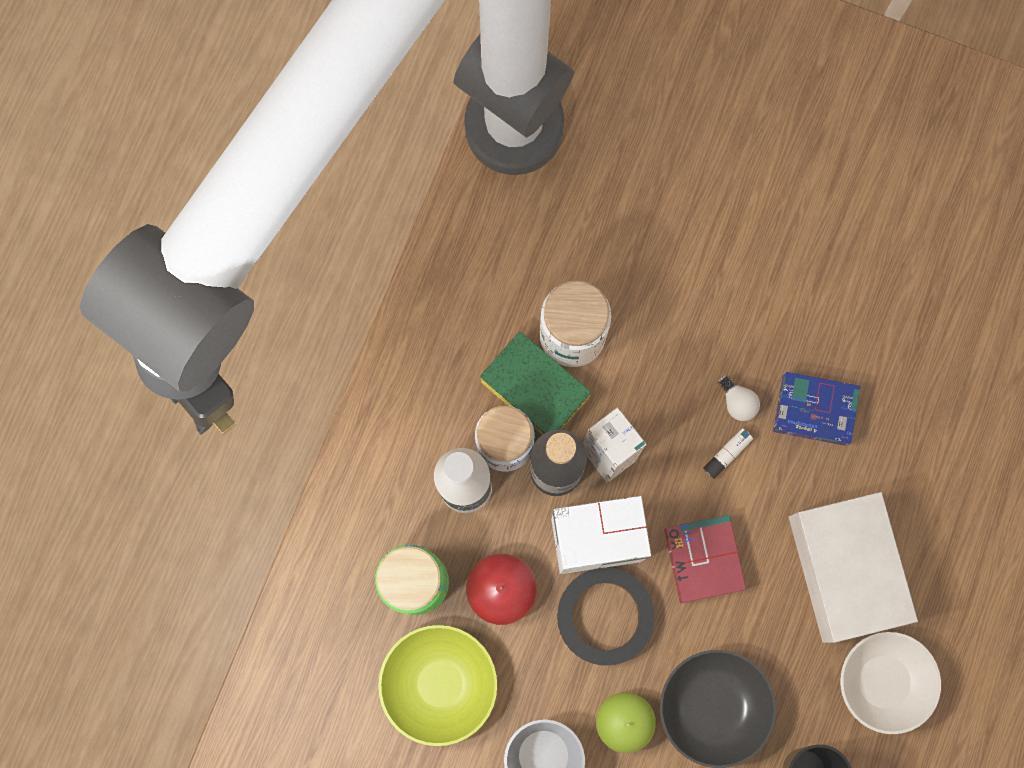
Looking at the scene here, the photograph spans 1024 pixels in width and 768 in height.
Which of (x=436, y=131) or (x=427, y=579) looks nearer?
(x=427, y=579)

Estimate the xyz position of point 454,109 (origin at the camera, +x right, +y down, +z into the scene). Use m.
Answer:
(-0.096, -0.457, 2.656)

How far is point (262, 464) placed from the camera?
2566 millimetres

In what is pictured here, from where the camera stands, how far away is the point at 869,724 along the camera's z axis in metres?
1.770

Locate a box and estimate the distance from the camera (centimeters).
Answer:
(600, 535), 168.0 centimeters

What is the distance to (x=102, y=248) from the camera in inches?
103.25

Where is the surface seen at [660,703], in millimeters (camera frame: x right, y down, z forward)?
(164, 354, 1765)

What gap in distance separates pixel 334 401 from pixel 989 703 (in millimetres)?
1183

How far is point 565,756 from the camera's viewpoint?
1.793m

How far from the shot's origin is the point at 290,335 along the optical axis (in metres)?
2.598

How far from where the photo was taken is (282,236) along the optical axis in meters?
2.624

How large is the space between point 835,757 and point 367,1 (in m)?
0.988

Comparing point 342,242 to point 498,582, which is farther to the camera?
point 342,242

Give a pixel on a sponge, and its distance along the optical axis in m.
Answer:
[535,385], 1.823 m

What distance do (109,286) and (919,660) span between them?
1.041m

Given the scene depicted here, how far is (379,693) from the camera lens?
69.22 inches

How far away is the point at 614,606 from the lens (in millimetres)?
1822

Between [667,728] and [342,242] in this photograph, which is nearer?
[667,728]

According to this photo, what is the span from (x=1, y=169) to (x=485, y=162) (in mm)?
1118
